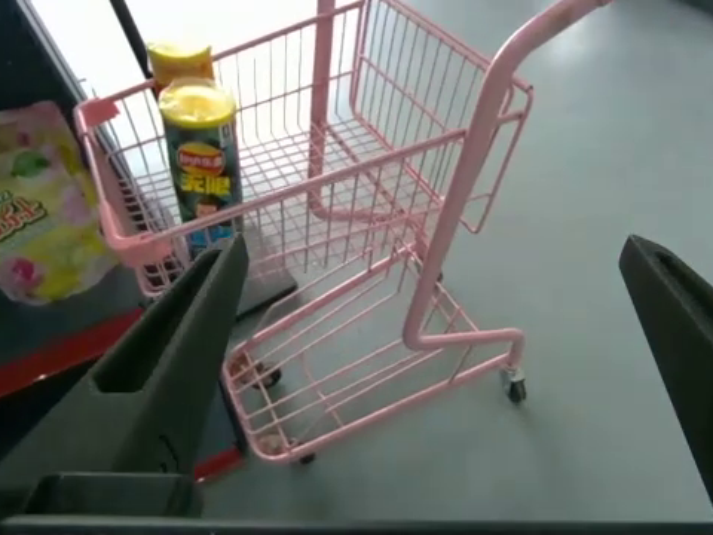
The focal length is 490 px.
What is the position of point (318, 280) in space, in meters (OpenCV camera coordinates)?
(-0.104, 0.036, 1.358)

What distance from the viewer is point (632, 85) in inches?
74.83

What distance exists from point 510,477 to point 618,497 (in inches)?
8.68

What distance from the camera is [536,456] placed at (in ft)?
3.34

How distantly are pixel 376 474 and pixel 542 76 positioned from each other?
5.654ft

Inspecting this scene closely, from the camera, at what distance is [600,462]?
1.00 meters

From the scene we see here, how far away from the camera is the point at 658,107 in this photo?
1.79 metres

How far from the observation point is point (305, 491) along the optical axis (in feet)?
3.32

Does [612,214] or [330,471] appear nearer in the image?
[330,471]

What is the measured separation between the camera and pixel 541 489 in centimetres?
97.6

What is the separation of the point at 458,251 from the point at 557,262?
0.29m

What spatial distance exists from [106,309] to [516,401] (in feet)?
2.82

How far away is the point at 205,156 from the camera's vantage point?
1.580 ft

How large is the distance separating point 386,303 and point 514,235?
46.1 centimetres

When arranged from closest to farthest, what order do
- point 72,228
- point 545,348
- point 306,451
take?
point 72,228 < point 306,451 < point 545,348

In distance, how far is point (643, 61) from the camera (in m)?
2.03

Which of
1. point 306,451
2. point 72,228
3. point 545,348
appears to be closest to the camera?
point 72,228

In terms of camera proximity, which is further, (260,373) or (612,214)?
(612,214)

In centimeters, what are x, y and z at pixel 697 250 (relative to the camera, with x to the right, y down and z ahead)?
(100.5, -5.1, 135.2)

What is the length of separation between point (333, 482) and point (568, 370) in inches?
23.98

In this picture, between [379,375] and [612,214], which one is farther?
[612,214]

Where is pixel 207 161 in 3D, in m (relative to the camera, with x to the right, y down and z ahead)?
(-0.145, -0.104, 0.486)

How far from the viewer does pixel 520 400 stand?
3.550 ft
